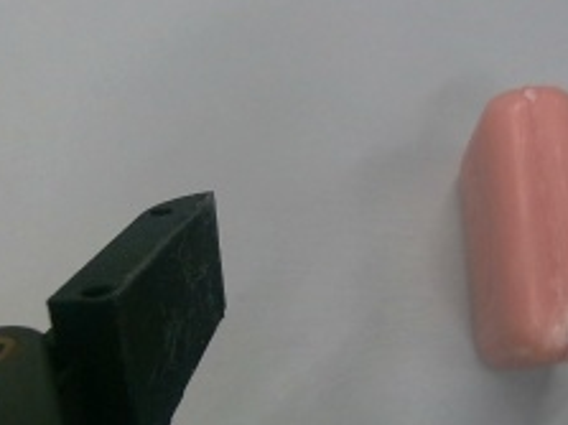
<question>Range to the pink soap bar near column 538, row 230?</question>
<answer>about 5.3 in</answer>
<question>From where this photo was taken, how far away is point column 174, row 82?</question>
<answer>about 8.8 in</answer>
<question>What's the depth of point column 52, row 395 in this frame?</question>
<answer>about 2.7 in</answer>
